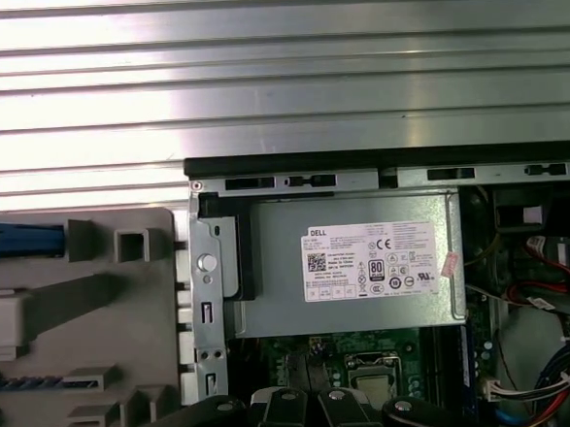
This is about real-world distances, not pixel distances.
**Question:** So how far is the point at (202,246) from the point at (479,1)?
**Answer:** around 38.7 centimeters

**Question:** So how far is the point at (502,6) from the point at (177,388)?
**Answer:** around 50.1 centimeters

**Question:** So how far is the point at (212,110) from the point at (565,126)?
**Answer:** around 35.7 centimeters

**Question:** Give me the depth of the point at (177,388).
**Answer:** around 36.2 centimeters

**Question:** Please report the distance between the lens and the point at (116,93).
**Answer:** around 37.8 centimeters

